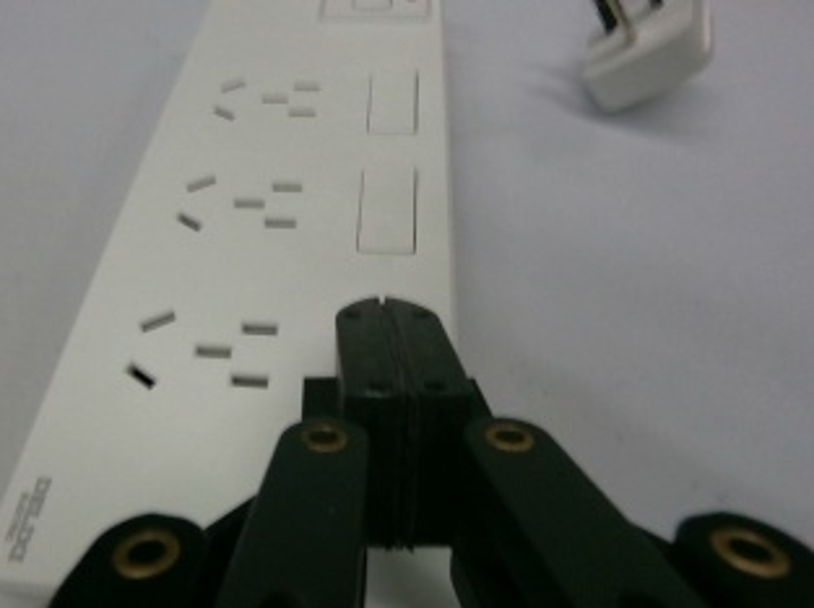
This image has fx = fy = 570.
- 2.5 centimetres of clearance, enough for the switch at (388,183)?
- yes
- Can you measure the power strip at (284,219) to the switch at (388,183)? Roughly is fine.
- It comes to 3 centimetres.
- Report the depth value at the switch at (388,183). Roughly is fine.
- I'd say 15 centimetres.
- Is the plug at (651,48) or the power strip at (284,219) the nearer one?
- Looks like the power strip.
